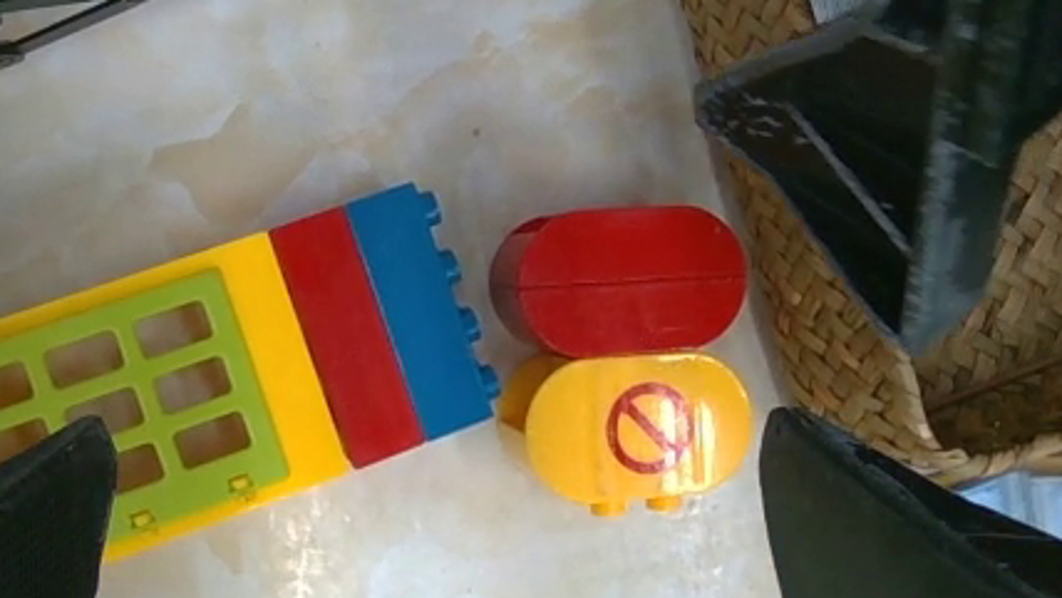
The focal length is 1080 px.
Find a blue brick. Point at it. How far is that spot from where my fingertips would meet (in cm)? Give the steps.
Where the fingertips would meet: pixel (444, 438), depth ~ 14.9 cm
Blue brick: pixel (452, 385), depth ~ 27.2 cm
Ahead = object depth - fingertip depth = 27.2 - 14.9 = 12.3 cm
Right of the fingertips ~ 0.2 cm
Down from the fingertips ~ 0.3 cm
Total distance = sqrt(ahead**2 + right**2 + down**2) = sqrt(12.3**2 + 0.2**2 + 0.3**2) = 12.3 cm
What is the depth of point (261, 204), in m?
0.294
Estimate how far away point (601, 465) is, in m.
0.280
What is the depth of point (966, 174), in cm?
16.9
